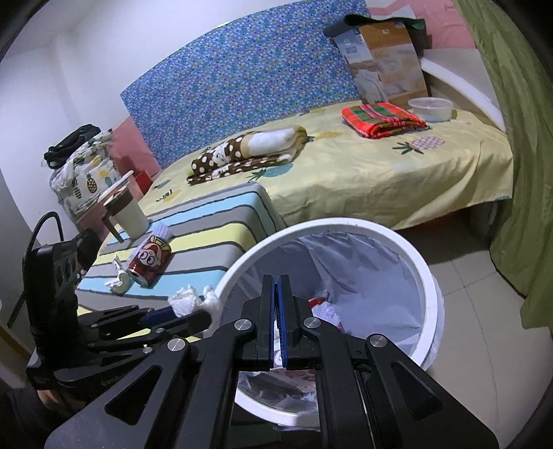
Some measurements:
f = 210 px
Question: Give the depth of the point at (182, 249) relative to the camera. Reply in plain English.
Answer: Close to 36.4 centimetres.

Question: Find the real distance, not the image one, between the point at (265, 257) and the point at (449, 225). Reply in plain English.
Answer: Roughly 91.6 centimetres.

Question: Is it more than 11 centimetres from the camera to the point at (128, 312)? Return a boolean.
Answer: True

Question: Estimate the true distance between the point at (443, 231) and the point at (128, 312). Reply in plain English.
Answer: That's roughly 104.5 centimetres.

